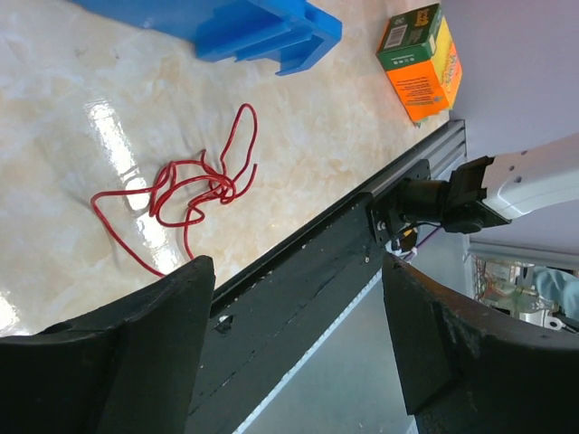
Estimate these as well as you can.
Input: Tell me how far it is between point column 207, row 85 and point column 119, row 357. Answer in cm.
Output: 25.3 cm.
Input: How far back from the lens is point column 119, row 357 (cm)?
Output: 7.2 cm.
Input: What is the Euclidean distance between point column 536, row 53 and point column 422, row 312 (cm)?
Output: 70.6 cm.
